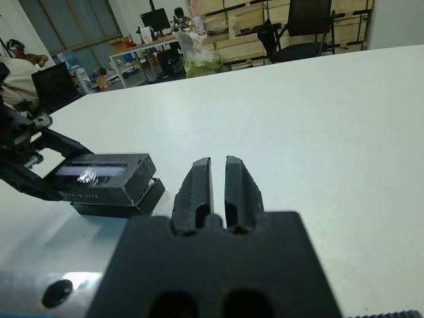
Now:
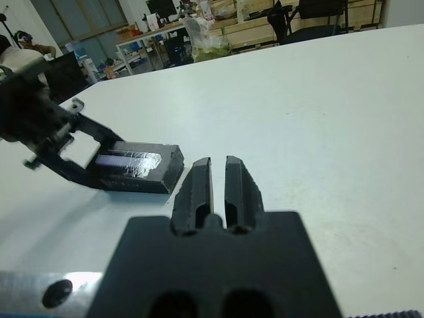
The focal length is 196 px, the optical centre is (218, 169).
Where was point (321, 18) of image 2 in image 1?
[309, 36]
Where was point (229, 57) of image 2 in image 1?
[221, 74]
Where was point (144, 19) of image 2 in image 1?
[137, 32]
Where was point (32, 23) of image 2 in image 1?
[25, 32]
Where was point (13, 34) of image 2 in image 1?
[5, 42]
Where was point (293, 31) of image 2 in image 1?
[282, 47]
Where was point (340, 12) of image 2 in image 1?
[327, 30]
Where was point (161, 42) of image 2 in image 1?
[154, 53]
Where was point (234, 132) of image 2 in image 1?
[221, 151]
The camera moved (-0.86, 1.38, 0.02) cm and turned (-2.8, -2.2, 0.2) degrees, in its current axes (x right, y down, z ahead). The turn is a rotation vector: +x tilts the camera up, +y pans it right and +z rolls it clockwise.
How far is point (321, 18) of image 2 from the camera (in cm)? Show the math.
Match in image 1: (309, 36)
Lens distortion: small
Without the rotation = (309, 36) rotated by (2.8, 2.2, -0.2) degrees = (321, 18)
Shift in x = 321 - 321 = 0 px, too small to triangulate
Depth by eye: about 201.5 cm
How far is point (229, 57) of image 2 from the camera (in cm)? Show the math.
Match in image 1: (221, 74)
Lens distortion: small
Without the rotation = (221, 74) rotated by (2.8, 2.2, -0.2) degrees = (228, 62)
Shift in y = 62 - 57 = 5 px, too small to triangulate
Depth by eye: about 62.7 cm
